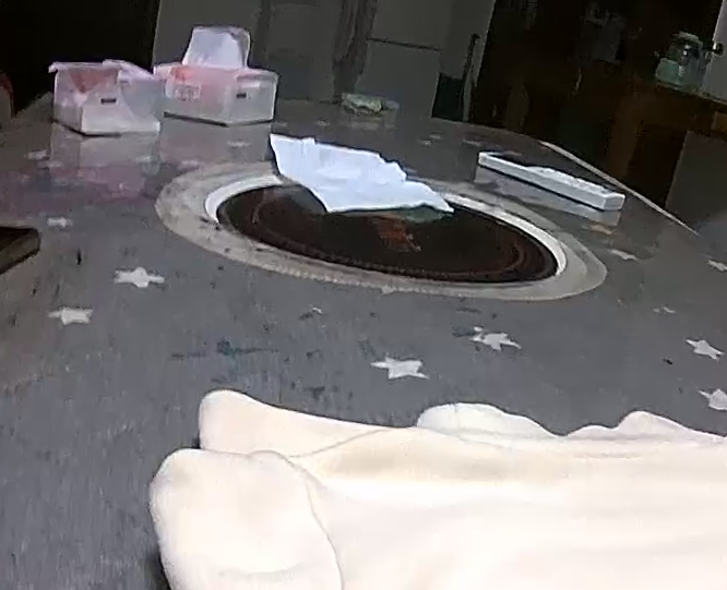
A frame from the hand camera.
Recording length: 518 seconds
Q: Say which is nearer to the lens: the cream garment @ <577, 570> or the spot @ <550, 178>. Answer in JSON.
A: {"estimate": "cream garment"}
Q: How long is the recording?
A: 518 seconds
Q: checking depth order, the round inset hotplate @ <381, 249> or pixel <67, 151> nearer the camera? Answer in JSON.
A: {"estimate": "round inset hotplate @ <381, 249>"}
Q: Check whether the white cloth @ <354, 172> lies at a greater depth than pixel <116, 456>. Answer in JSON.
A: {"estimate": true}
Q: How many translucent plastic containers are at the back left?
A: Two containers
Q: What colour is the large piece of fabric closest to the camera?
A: The fabric closest to the camera is cream.
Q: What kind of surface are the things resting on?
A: They are resting on a grey surface with a pattern of pale stars.
